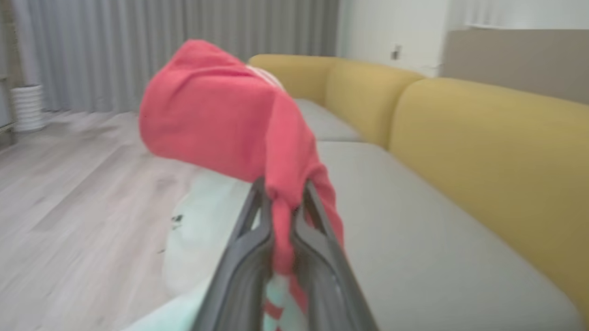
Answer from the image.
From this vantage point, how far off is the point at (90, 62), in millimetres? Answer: approx. 3247 millimetres
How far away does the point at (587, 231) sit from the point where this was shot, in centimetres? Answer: approx. 70.8 centimetres
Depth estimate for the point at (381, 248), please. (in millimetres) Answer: approx. 770 millimetres
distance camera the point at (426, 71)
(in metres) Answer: approx. 1.883 metres
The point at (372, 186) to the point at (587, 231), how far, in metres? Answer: approx. 0.542 metres
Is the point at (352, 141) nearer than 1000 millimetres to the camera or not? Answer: no
